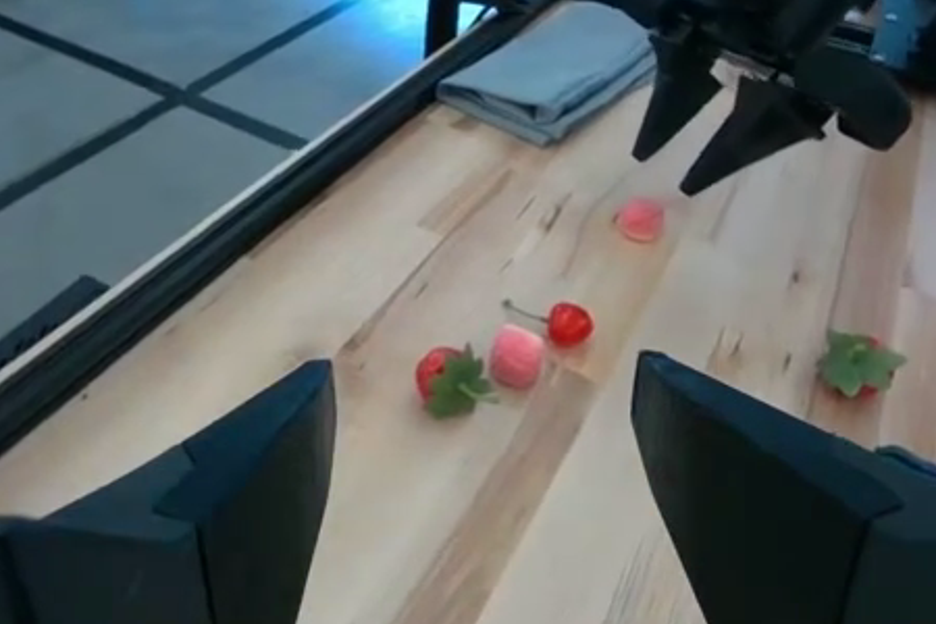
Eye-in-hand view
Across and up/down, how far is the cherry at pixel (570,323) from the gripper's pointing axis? right 72 mm and down 98 mm
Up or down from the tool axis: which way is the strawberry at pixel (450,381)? down
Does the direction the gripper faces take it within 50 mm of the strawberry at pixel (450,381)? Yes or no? no
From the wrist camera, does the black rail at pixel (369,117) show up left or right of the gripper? left
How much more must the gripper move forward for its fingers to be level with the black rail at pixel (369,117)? 429 mm
